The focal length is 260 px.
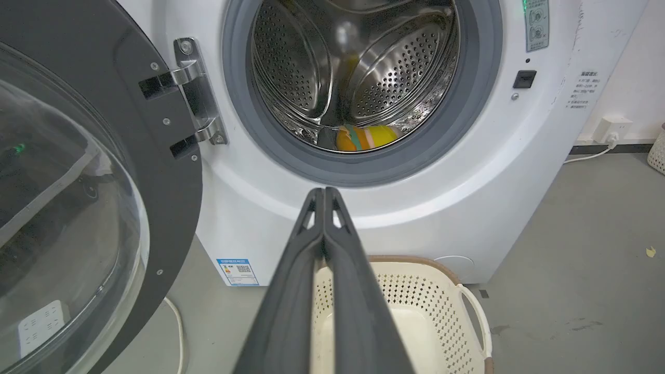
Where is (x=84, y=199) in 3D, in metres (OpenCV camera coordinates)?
(-0.249, 0.020, 0.254)

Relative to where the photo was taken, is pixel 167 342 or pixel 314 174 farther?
pixel 167 342

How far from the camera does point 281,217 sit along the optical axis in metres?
0.448

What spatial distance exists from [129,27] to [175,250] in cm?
26.2

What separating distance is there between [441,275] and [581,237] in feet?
1.745

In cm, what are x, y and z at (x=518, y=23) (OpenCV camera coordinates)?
(21.5, -17.5, 27.0)

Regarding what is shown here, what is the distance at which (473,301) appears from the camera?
1.319 ft

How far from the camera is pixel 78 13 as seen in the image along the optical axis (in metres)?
0.195

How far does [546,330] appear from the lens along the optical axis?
50.2cm

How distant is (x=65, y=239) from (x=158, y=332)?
418mm

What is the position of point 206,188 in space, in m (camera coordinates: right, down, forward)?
(-0.194, 0.013, 0.411)

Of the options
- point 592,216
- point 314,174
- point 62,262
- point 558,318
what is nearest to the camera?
point 62,262

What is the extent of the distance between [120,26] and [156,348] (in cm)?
61.8

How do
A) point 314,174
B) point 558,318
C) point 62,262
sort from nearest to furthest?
point 62,262, point 314,174, point 558,318

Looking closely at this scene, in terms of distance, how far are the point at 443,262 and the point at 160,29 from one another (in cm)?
59.3

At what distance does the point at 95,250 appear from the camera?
27.8cm

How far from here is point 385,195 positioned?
429mm

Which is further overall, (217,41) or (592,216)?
(592,216)

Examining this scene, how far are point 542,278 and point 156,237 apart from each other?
2.642 ft

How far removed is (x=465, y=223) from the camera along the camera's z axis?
43.7 cm

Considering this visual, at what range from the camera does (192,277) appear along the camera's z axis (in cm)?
65.7

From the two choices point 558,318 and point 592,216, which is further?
point 592,216

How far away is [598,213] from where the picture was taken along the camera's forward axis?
2.365 feet
